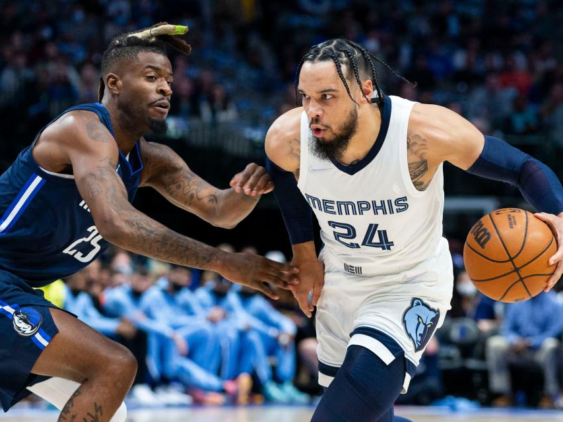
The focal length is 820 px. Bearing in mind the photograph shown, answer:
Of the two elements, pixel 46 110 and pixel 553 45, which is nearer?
pixel 46 110

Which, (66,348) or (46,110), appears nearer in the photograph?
(66,348)

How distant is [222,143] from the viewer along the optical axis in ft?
43.2

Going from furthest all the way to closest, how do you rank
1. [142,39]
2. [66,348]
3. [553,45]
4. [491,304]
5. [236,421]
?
[553,45], [491,304], [236,421], [142,39], [66,348]

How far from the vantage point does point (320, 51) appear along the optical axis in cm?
389

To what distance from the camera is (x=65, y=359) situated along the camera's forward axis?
3576 millimetres

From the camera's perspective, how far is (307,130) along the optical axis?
4.06m

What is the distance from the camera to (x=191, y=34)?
52.1ft

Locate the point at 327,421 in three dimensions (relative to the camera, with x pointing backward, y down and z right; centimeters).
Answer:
(-365, 93, 20)

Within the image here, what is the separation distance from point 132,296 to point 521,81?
28.1 feet

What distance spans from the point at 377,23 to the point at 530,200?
1377 cm

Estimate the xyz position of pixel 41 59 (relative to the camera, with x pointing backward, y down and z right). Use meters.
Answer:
(-13.29, -2.45, -3.88)

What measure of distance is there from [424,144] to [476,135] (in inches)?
11.0

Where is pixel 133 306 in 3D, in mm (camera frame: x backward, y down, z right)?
(-10164, 1178, -1826)

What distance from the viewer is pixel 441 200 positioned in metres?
4.16

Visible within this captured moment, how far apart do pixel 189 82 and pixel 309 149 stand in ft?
32.4

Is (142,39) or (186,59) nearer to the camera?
(142,39)

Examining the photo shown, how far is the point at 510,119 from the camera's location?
44.9ft

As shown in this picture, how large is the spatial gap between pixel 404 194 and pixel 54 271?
1.74 metres

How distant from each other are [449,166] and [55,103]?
6.15 meters

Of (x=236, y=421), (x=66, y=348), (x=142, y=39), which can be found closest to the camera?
(x=66, y=348)

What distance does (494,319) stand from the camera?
11109 millimetres

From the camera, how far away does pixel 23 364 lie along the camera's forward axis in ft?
11.8
